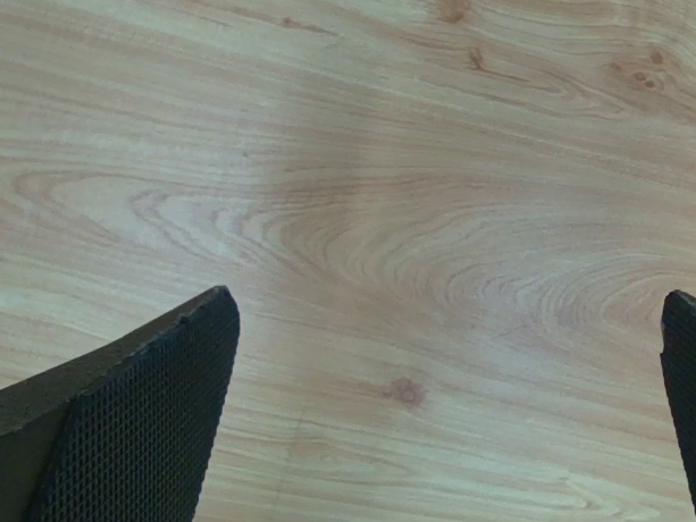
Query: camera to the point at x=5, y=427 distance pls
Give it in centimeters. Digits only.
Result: 8.8
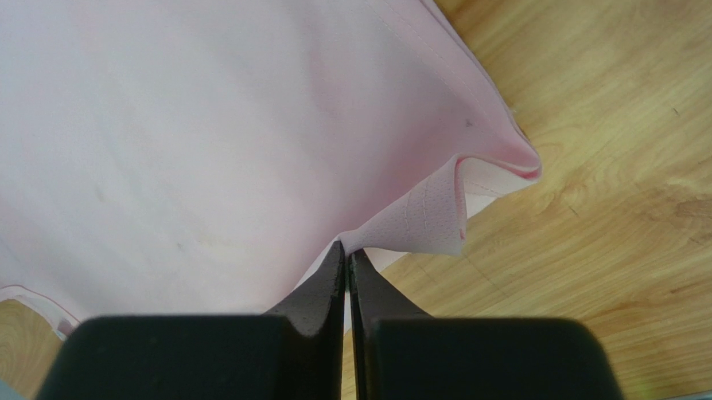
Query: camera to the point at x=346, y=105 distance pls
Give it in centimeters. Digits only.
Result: 20.3
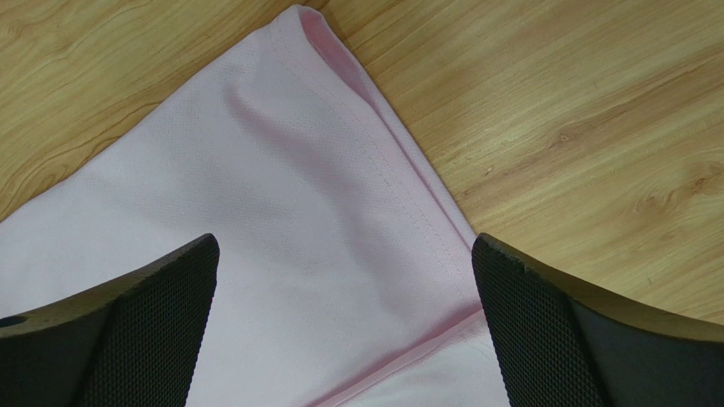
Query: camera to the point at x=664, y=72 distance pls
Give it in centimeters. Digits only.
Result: 19.6
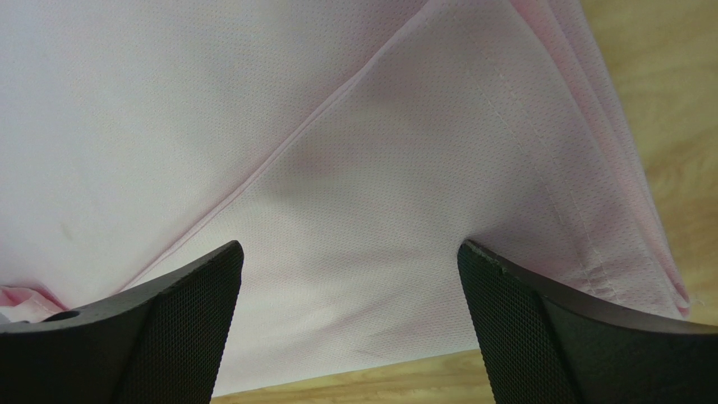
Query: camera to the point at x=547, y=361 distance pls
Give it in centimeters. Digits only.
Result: 8.1
